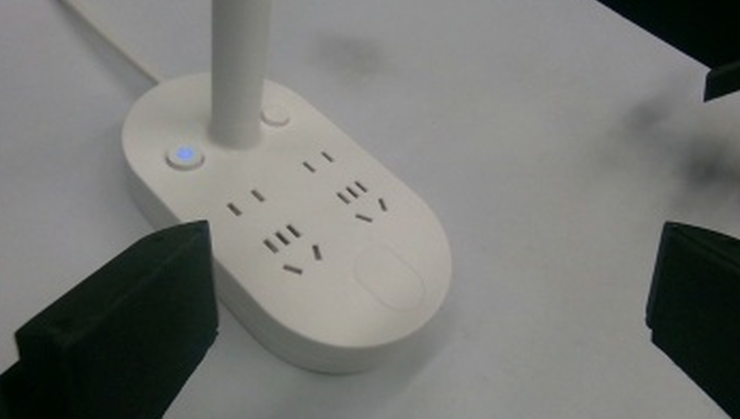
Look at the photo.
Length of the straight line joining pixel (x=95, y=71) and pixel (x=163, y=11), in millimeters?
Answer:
roughly 78 mm
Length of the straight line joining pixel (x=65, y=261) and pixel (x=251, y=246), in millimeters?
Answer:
roughly 82 mm
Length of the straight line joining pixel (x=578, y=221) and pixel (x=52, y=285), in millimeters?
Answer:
roughly 289 mm
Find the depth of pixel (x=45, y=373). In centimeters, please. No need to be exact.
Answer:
roughly 6 cm
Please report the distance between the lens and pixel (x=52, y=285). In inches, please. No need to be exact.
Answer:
roughly 8 in
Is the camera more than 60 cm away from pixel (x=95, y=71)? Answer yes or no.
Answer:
no
